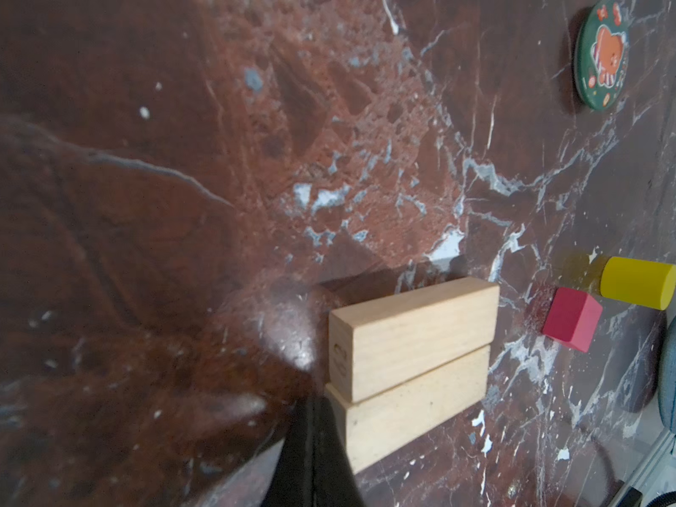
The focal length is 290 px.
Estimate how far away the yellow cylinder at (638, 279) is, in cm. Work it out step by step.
Actual size ≈ 2.9 cm
Edge pixels: (633, 303), (643, 260)
Size in the image = √((643 − 633)² + (303 − 260)²) = 44 px
Depth = focal length × actual size / size in the image = 290 × 2.9 / 44 = 19.1 cm
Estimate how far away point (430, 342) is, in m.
0.102
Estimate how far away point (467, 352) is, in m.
0.116
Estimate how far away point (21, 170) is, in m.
0.056
